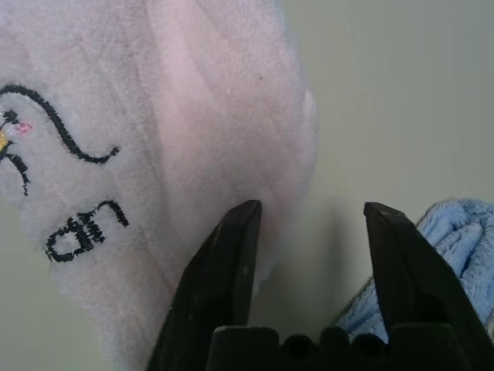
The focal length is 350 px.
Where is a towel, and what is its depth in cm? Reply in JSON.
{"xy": [158, 106], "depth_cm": 12.4}
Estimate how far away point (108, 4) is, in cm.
11.4
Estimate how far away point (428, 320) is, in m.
0.08
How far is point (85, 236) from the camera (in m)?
0.11
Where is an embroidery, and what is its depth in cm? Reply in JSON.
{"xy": [80, 234], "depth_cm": 10.8}
